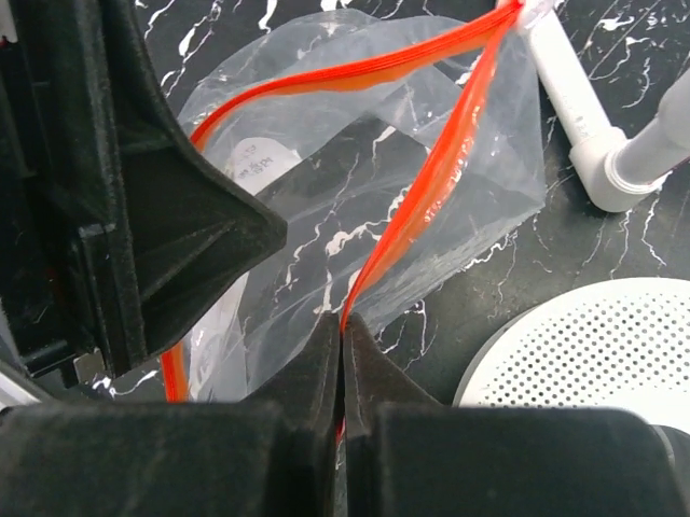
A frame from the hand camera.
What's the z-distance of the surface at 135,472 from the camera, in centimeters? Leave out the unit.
3.1

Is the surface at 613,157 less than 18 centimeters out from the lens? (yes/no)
no

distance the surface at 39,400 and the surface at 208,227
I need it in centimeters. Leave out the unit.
32.3

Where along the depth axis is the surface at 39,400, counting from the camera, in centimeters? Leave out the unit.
36.6

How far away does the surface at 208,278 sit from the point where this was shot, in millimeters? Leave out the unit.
156

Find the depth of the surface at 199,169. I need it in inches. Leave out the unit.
5.0

